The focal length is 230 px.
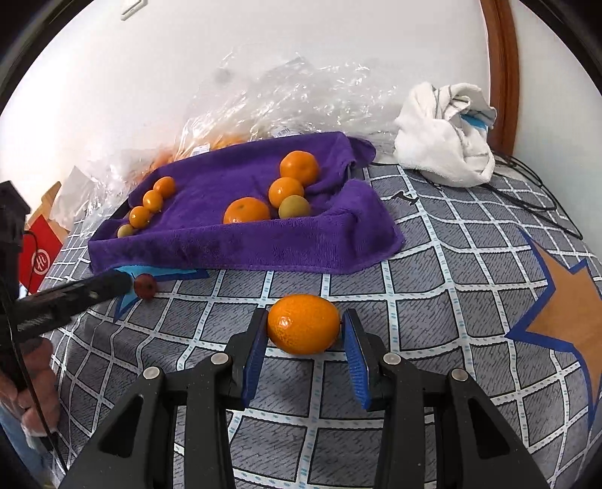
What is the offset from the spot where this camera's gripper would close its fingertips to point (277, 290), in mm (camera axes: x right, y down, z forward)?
(-21, -12, 33)

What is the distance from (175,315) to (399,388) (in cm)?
16.5

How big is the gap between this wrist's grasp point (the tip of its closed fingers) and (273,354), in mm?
29

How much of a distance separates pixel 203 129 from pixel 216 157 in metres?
0.141

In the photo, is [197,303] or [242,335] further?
[197,303]

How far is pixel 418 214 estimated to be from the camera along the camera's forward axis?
0.601ft

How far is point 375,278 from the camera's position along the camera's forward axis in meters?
0.154

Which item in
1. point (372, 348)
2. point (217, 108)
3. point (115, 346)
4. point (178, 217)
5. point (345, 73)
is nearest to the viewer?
point (372, 348)

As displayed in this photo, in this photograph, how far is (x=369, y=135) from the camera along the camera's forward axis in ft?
1.105

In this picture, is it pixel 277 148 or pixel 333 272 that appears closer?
pixel 333 272

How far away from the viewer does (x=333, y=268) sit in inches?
6.35

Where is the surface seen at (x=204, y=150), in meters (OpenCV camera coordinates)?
(-0.192, -0.200, 0.377)

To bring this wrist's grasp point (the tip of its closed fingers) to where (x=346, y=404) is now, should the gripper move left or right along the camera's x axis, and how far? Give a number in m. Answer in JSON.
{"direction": "right", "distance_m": 0.020}

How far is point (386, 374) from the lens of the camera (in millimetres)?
71

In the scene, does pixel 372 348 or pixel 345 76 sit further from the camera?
pixel 345 76

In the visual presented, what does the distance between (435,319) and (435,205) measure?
0.128m

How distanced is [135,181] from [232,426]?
463 mm

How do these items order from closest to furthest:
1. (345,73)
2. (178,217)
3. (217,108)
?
(178,217), (345,73), (217,108)

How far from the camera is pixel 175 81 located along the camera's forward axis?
1.154ft

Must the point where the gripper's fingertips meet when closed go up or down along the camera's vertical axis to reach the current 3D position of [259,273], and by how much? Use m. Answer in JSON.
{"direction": "up", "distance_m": 0.023}

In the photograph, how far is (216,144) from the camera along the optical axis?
0.371m

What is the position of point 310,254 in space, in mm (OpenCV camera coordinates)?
(3, -1, 161)

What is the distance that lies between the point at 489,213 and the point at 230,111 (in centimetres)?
46.4

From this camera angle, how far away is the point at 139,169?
36.3 cm

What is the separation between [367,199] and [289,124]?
0.843ft

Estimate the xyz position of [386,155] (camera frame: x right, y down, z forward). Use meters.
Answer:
(0.115, -0.143, 0.296)

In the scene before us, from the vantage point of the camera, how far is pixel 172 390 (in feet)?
0.202
